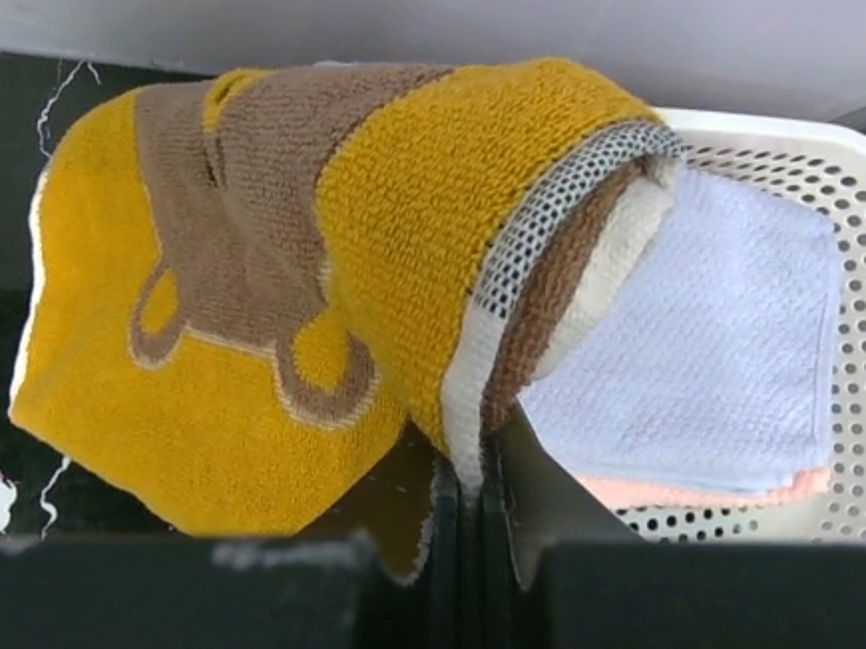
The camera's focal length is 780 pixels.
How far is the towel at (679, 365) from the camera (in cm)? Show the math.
Real span ≈ 14.0 cm
Endpoints: (671, 504), (692, 170)
Span in the image = √((692 - 671)² + (504 - 170)²) = 335 px
Distance = focal length × real span / span in the image = 780 × 14.0 / 335 = 32.6 cm
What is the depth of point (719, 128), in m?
0.35
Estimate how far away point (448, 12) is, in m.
0.31
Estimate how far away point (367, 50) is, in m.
0.34
